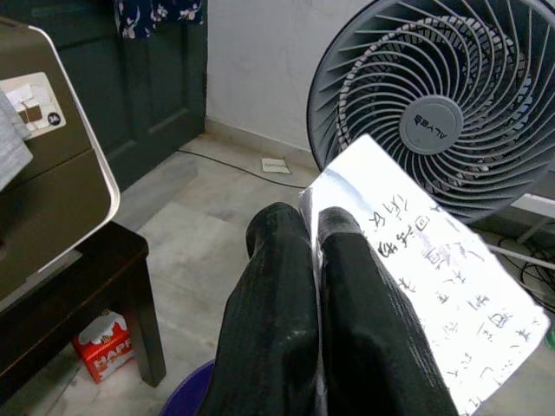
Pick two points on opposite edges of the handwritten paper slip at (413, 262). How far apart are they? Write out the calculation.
Physical size ≈ 7.8 cm
Endpoints: (328, 167), (512, 372)
Apparent size = √((512 − 328)² + (372 − 167)²) = 275 px
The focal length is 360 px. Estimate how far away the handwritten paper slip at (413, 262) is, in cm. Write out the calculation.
Distance from the camera = focal length × physical size ÷ apparent size = 360 × 7.8 ÷ 275 = 10.2 cm
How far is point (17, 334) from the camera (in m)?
0.390
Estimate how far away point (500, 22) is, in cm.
32.1
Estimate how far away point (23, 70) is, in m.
0.314
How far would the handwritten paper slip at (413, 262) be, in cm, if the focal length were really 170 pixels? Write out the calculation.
Distance from the camera = focal length × physical size ÷ apparent size = 170 × 7.8 ÷ 275 = 4.8 cm
